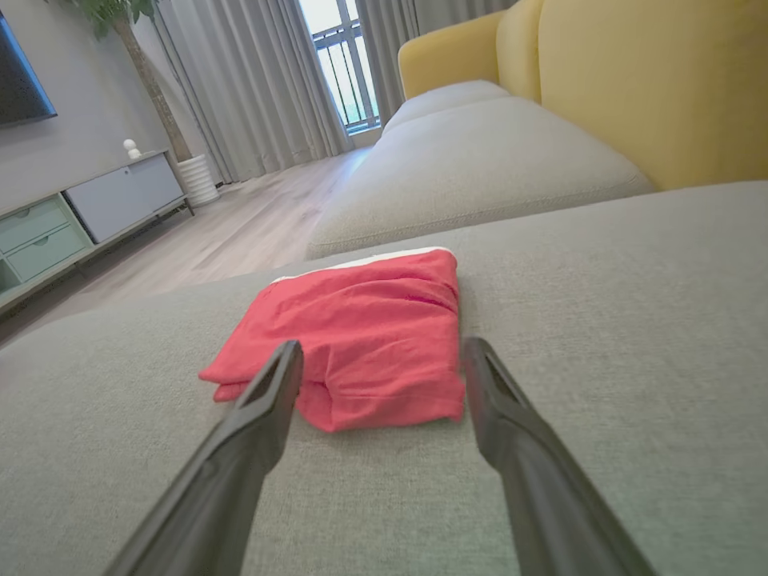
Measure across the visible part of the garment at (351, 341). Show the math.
Actual size ~ 15.5 cm
Edge pixels: (218, 353), (457, 333)
Size in pixels = sqrt((457 - 218)**2 + (353 - 333)**2) = 240 px
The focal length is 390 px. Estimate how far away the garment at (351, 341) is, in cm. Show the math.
Depth = focal length * actual size / size in pixels = 390 * 15.5 / 240 = 25.2 cm
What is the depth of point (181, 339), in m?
0.364
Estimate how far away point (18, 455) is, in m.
0.289
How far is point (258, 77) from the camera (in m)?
3.431
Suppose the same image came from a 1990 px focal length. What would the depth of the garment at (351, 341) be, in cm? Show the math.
Depth = focal length * actual size / size in pixels = 1990 * 15.5 / 240 = 128.5 cm
